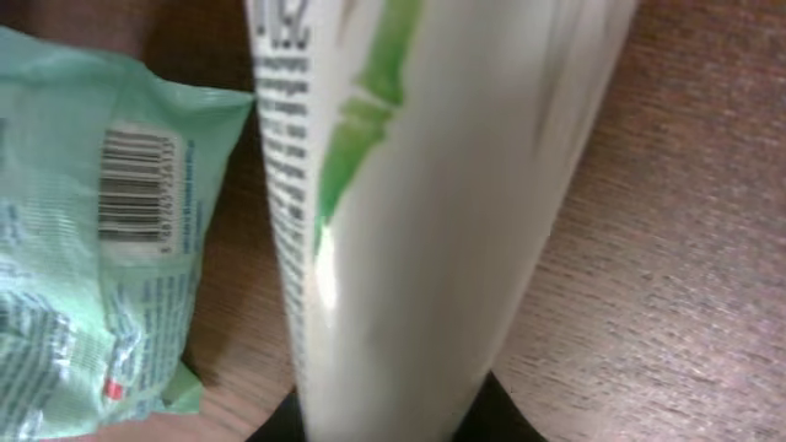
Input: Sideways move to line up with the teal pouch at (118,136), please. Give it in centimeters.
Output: Approximately 5.4cm left.
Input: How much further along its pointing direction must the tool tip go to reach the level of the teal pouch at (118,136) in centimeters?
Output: 0.6cm more.
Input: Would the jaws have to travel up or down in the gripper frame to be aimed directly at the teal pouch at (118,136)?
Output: The gripper should go up.
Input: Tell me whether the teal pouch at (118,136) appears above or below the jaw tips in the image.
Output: The teal pouch at (118,136) appears above the jaw tips in the image.
